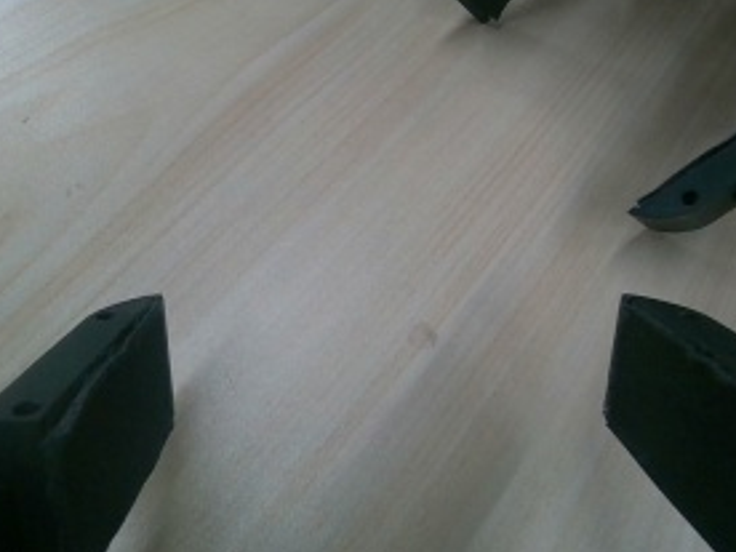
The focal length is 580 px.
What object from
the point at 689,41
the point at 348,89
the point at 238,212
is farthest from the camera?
the point at 689,41

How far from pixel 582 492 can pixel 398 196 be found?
7.7 cm

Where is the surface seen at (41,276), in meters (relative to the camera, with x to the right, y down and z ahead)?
(-0.069, 0.000, 0.118)

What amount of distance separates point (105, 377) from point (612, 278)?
4.61 inches

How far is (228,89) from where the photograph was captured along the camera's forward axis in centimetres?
15.1

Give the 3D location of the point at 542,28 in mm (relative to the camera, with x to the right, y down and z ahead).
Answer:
(54, -76, 183)

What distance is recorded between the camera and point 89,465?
0.213 feet

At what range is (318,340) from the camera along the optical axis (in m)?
0.122

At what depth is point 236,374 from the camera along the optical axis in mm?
115

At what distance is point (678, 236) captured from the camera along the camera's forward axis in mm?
152

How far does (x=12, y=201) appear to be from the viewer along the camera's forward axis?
125 millimetres

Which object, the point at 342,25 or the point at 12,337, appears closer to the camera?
the point at 12,337

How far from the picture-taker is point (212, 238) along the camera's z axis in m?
0.129

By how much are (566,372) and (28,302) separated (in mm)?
115

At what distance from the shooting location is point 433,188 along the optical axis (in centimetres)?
14.6

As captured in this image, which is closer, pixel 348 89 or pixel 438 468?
pixel 438 468

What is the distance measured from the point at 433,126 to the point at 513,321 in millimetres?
57

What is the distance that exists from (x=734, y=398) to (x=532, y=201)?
0.282 ft

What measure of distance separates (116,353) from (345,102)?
0.103m

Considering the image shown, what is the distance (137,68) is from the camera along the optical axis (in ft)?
0.492

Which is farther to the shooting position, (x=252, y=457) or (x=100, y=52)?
(x=100, y=52)

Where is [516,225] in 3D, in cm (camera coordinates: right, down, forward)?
(3.6, -1.2, 14.5)

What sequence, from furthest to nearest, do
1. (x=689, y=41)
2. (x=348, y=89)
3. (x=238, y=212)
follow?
(x=689, y=41), (x=348, y=89), (x=238, y=212)
